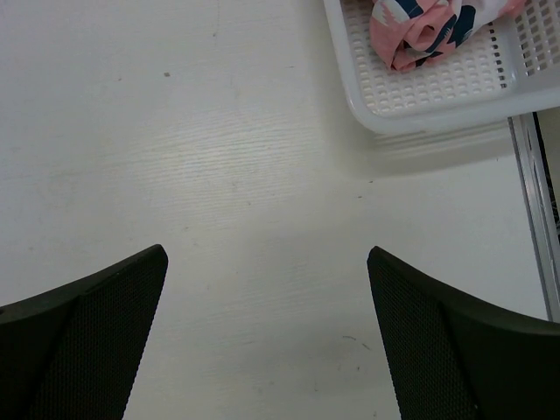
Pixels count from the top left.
* **proximity winner the basket at (437, 101) vs the shorts at (429, 31):** The shorts
* **the spot at pixel (138, 205) depth:** 15.4 inches
* **proximity winner the spot at pixel (150, 360) vs the spot at pixel (408, 351):** The spot at pixel (408, 351)
* **the spot at pixel (84, 296) camera range:** 3.5 inches
* **the spot at pixel (283, 365) depth:** 15.3 inches
* **the spot at pixel (235, 234) z distance from camera:** 15.4 inches
* **the spot at pixel (307, 325) range from camera:** 15.4 inches
* **the basket at (437, 101) to the spot at pixel (84, 296) straight line:** 16.4 inches
